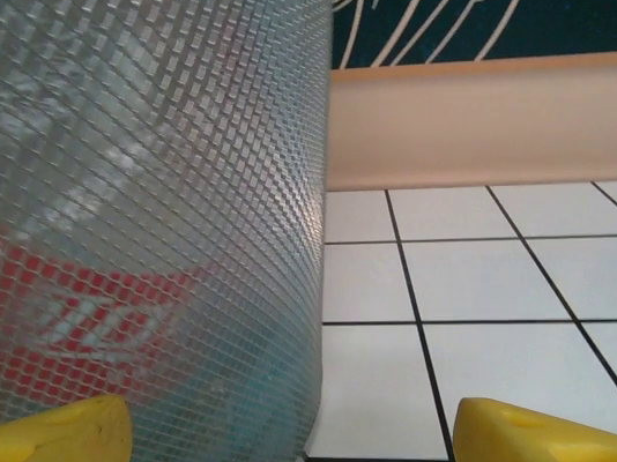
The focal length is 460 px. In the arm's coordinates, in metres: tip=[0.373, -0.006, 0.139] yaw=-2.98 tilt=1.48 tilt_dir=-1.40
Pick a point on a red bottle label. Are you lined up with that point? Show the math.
Red bottle label: at (90, 320)
Spot straight below the gripper: below the image
Gap right in the image ≈ -0.047 m
Gap up in the image ≈ 0.022 m
Image right, in the arm's axes = (cos(yaw), sin(yaw)) = (cos(-2.98), sin(-2.98)) = (-0.987, -0.161)
Image up, in the arm's axes = (-sin(yaw), cos(yaw)) = (0.161, -0.987)
Move = gap right * image right + gap up * image up = -0.047 * (-0.987, -0.161) + 0.022 * (0.161, -0.987) = (0.050, -0.014) m
Goal = tip + move = (0.373, -0.006) + (0.050, -0.014) = (0.423, -0.020) m
Distance to move = sqrt(0.050^2 + (-0.014)^2) = 0.052 m
Lined up (within 0.02 m)? 0.052 >= 0.02, so no
